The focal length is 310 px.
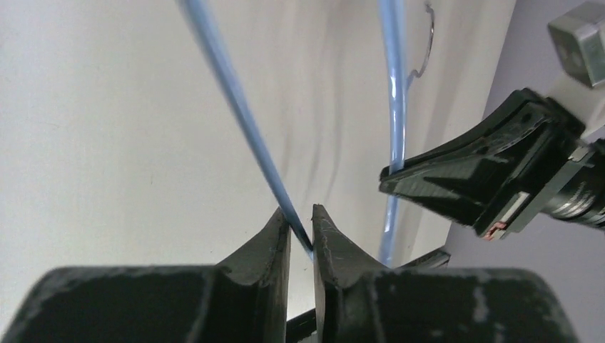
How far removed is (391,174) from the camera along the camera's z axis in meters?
0.251

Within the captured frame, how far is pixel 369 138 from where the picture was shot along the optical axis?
398 millimetres

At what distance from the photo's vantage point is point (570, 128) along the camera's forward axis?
0.199 metres

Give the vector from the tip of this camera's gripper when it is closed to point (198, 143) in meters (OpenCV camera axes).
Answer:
(-0.080, -0.040, 0.088)

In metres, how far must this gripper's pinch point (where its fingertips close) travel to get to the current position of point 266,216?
0.165

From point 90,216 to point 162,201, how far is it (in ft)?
0.151

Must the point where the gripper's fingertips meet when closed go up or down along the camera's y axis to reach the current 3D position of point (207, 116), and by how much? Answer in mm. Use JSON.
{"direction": "up", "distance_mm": 61}

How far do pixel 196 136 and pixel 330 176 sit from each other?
0.175 meters

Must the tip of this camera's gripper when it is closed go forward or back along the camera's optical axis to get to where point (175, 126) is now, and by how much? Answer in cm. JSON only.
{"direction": "forward", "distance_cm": 7.2}

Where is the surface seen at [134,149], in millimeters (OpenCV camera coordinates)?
(-115, -16, 206)

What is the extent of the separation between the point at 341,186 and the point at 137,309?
359 mm

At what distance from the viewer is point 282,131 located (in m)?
0.293

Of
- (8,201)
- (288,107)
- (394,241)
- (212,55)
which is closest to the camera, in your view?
(8,201)

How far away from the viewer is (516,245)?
705 mm

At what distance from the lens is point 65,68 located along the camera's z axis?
0.170 m

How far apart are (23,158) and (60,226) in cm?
4.6

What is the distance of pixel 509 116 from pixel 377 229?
30.1 centimetres

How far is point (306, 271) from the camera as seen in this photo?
385 millimetres

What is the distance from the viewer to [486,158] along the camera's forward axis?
213 millimetres

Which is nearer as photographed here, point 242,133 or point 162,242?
point 162,242

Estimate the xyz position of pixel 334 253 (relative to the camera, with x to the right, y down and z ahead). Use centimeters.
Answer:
(0.8, 2.2, 8.5)

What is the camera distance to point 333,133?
1.133 feet

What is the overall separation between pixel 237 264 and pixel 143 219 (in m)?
0.179

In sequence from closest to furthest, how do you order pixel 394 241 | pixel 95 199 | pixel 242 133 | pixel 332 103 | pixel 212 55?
pixel 95 199
pixel 212 55
pixel 242 133
pixel 332 103
pixel 394 241

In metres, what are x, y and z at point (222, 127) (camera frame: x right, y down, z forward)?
(-0.066, -0.036, 0.248)

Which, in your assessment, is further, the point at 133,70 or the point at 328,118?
the point at 328,118

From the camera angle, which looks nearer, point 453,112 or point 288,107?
point 288,107
